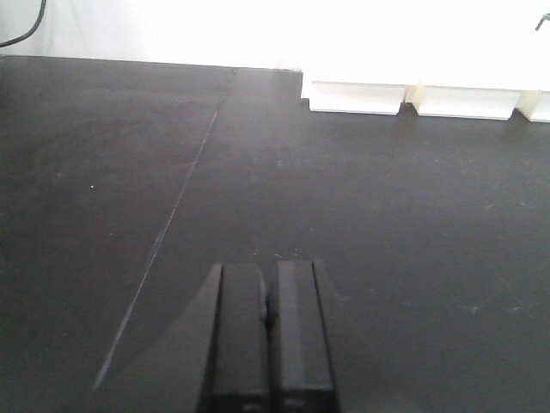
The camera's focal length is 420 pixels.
In this photo, of pixel (111, 364) and pixel (237, 216), the one closer to the camera is pixel (111, 364).
In this photo, of pixel (422, 14) and pixel (411, 311), the one closer to the camera is pixel (411, 311).
In this photo, of pixel (51, 64) and pixel (527, 268), the one closer to the camera is pixel (527, 268).
The straight-line distance between pixel (51, 64) and pixel (527, 268) is 78 cm.
